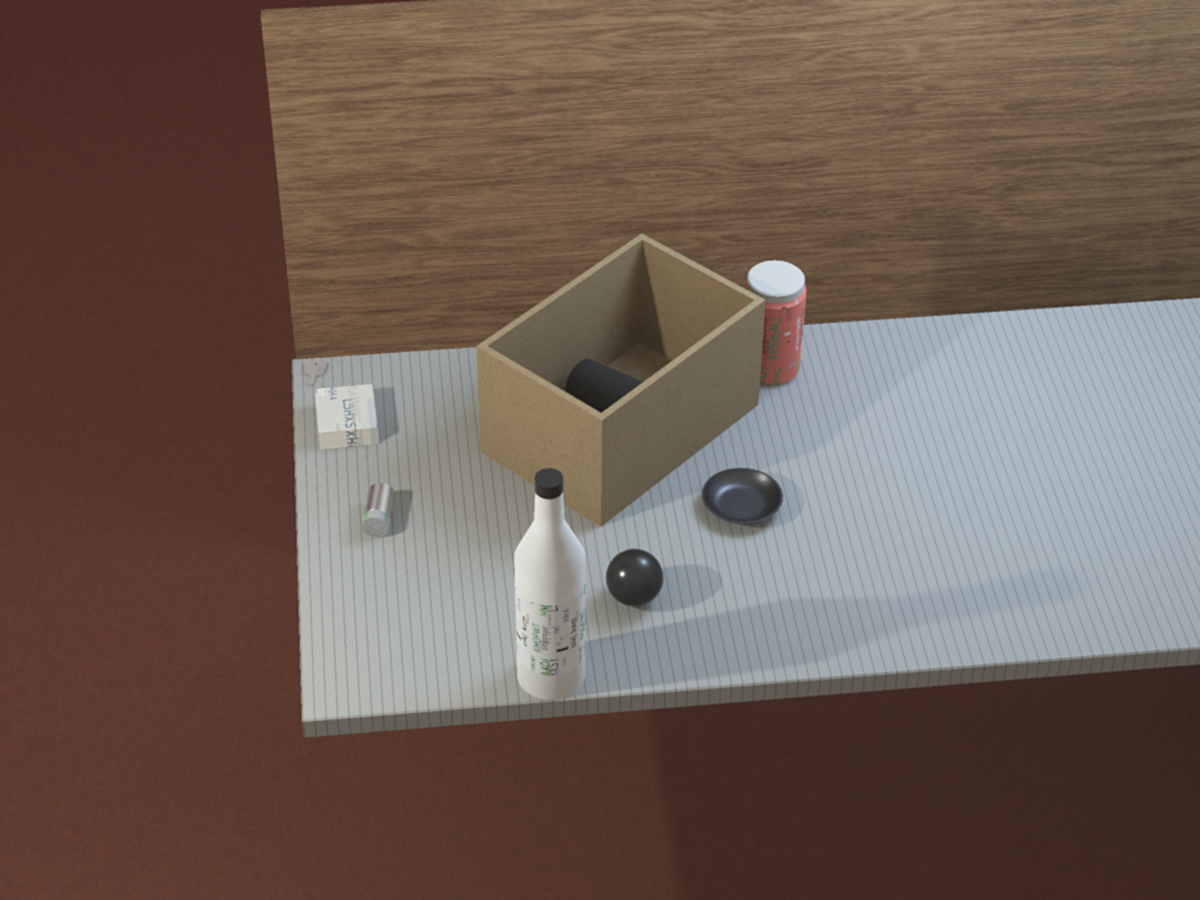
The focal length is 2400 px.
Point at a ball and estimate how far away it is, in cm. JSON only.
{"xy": [634, 577], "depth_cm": 273.3}
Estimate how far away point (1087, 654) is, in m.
2.726
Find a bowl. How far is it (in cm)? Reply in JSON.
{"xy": [742, 495], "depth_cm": 291.3}
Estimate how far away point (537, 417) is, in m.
2.849
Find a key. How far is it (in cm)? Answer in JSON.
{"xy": [314, 370], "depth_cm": 308.3}
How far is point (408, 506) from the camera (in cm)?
290.1
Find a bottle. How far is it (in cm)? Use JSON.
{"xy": [550, 597], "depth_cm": 256.2}
